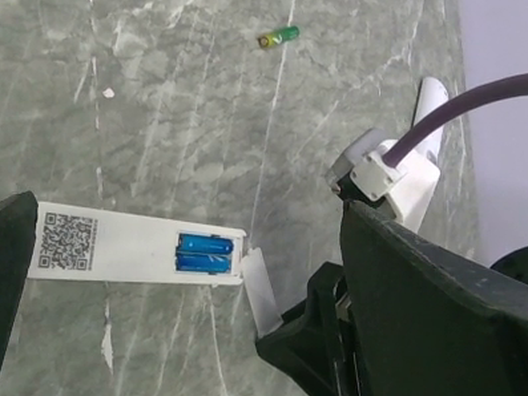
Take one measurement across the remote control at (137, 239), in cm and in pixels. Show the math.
Actual size ≈ 3.5 cm
Endpoints: (135, 283), (139, 215)
Size in the image = √((139 - 135)² + (283 - 215)²) = 68 px
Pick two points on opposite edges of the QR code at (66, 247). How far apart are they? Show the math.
Actual size ≈ 2.5 cm
Endpoints: (64, 269), (71, 215)
Size in the image = √((71 - 64)² + (269 - 215)²) = 54 px
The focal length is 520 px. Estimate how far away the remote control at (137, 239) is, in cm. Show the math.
Distance from the camera = focal length × actual size / size in the image = 520 × 3.5 / 68 = 26.8 cm
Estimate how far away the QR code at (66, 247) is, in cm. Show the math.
Distance from the camera = focal length × actual size / size in the image = 520 × 2.5 / 54 = 24.1 cm
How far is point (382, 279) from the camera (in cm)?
11.3
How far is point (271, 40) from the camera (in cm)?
39.7
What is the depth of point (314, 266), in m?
0.423
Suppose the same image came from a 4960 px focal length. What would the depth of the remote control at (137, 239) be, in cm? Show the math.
Distance from the camera = focal length × actual size / size in the image = 4960 × 3.5 / 68 = 255.3 cm
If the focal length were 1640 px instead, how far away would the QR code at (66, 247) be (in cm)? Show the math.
Distance from the camera = focal length × actual size / size in the image = 1640 × 2.5 / 54 = 75.9 cm
